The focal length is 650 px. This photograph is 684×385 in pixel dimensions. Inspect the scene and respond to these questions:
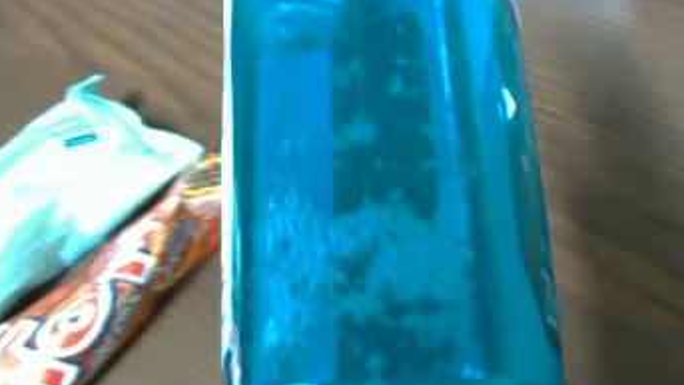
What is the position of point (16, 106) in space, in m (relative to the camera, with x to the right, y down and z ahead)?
(-0.170, -0.044, 0.355)

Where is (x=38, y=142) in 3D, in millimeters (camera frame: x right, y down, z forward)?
(-127, -21, 284)

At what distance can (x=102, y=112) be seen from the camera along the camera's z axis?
0.990ft

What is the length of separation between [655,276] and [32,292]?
0.836 ft

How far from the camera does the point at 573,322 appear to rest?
241mm

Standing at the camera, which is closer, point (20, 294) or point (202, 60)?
point (20, 294)

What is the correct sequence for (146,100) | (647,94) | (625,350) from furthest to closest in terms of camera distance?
(146,100)
(647,94)
(625,350)

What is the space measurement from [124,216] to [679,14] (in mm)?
296

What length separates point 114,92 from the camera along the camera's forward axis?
0.353 meters

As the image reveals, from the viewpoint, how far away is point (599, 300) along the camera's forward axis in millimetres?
245

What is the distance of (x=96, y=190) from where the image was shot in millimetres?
279

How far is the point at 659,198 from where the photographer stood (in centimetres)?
26.9

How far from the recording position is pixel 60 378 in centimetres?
24.0

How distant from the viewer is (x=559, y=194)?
27.8 cm

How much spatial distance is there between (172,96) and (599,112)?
21.4 cm

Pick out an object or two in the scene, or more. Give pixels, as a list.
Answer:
- bottle (377, 208)

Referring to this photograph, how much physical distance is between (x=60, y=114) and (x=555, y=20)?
250 mm

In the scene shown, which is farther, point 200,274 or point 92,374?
point 200,274
